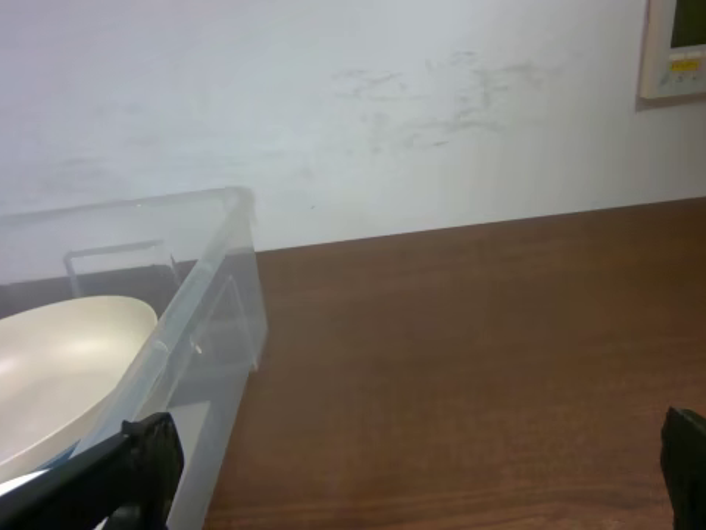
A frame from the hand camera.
<question>In the left-right direction, how far is the white bowl at x=36, y=367 from the fingers in inches? Number only. Use signs: + is right.</question>
<answer>-11.9</answer>
<question>From this vantage point, how far off is the white bowl at x=36, y=367 in inches? Number only.</question>
<answer>14.9</answer>
